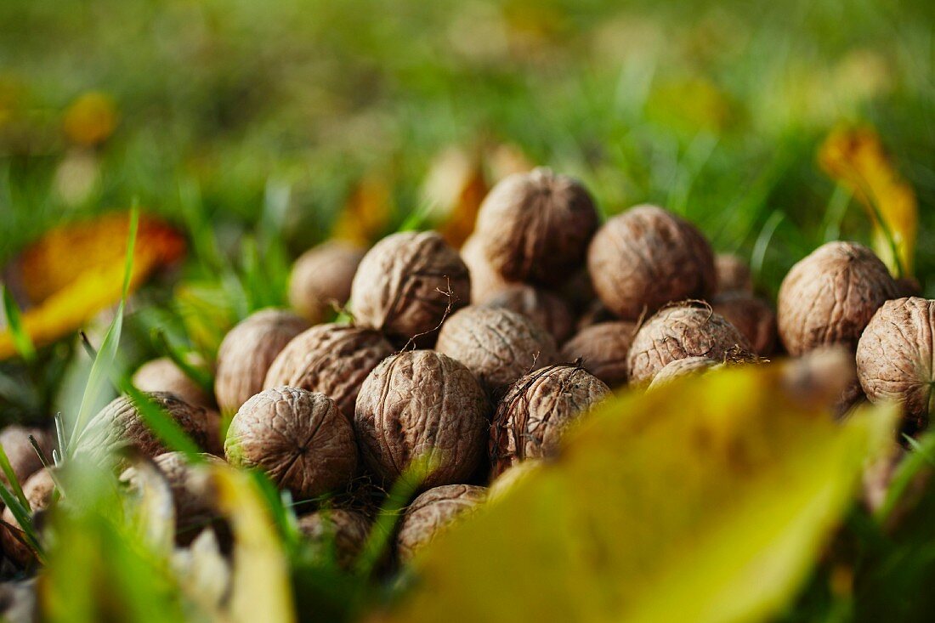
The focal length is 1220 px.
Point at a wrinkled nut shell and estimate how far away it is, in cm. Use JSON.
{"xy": [422, 417], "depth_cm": 33.9}
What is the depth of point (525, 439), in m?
0.330
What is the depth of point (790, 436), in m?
0.254
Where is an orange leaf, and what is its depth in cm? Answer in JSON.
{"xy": [875, 193], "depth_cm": 49.7}
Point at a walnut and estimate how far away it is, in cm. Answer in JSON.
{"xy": [137, 428], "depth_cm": 34.7}
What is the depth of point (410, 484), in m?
0.335
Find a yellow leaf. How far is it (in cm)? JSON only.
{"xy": [252, 552], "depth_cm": 26.1}
